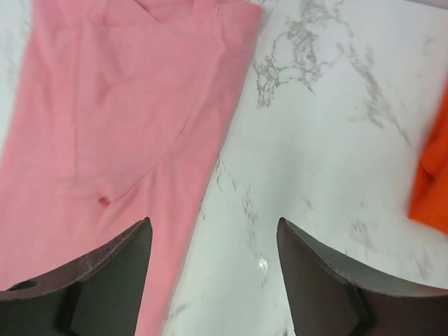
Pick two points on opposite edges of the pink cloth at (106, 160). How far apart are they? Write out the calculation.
Real size ≈ 22.1 cm
Endpoints: (9, 132), (204, 190)
Size in pixels = √((204 - 9)² + (190 - 132)²) = 203 px
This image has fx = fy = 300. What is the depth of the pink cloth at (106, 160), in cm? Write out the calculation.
Depth = focal length × real size / size in pixels = 300 × 22.1 / 203 = 32.7 cm
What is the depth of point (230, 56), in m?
0.301
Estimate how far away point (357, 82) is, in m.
0.290
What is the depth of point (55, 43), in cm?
32.0
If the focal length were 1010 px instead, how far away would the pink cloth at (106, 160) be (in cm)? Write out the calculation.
Depth = focal length × real size / size in pixels = 1010 × 22.1 / 203 = 110.0 cm
